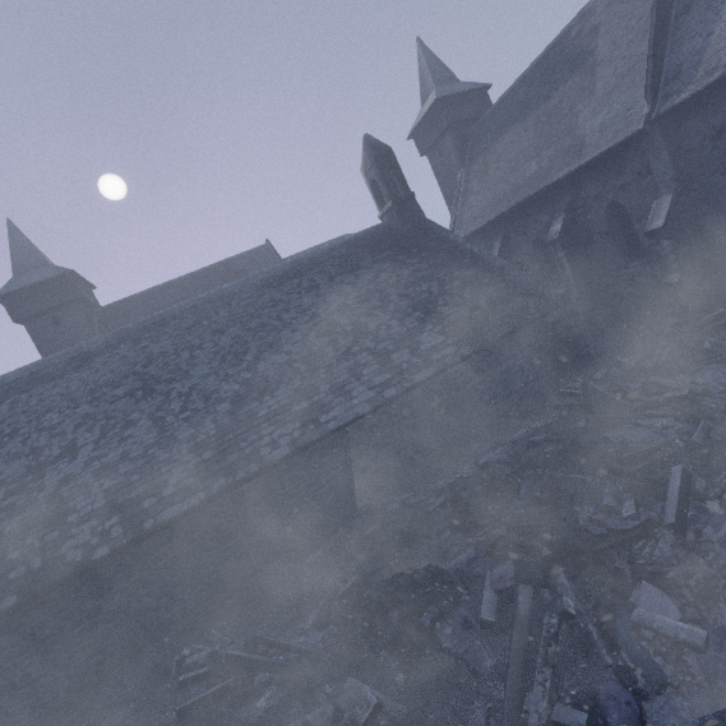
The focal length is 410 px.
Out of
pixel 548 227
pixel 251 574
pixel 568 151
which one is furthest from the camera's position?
pixel 548 227

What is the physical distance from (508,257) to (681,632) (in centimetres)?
1910

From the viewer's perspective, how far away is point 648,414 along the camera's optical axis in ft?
31.6

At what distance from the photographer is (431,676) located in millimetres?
5844

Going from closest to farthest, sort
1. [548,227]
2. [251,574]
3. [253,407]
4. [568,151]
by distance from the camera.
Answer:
[251,574]
[253,407]
[568,151]
[548,227]

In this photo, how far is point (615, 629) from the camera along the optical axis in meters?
5.47

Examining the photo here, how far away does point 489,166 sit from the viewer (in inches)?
893

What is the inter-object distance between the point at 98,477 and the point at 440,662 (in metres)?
10.4

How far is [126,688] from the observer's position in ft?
31.7

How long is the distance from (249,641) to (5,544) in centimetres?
726

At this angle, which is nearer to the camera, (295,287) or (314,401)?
(314,401)

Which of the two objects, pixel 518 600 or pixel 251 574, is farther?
pixel 251 574

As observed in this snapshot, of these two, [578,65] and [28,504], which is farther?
[578,65]

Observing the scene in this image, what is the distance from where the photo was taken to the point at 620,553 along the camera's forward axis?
6.57 metres

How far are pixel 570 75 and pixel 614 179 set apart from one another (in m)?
5.87

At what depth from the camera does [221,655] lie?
28.2 feet

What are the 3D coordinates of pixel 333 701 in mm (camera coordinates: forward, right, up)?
(6215, -430, -5090)

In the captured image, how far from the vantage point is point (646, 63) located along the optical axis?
13.5 metres

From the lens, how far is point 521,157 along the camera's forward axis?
1979 cm

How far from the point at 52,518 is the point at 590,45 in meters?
25.1

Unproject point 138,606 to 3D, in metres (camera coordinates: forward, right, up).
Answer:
(10.60, -5.67, -6.16)

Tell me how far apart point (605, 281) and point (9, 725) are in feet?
76.7

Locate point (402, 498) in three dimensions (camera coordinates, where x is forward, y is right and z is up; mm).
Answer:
(12071, 1191, -3988)
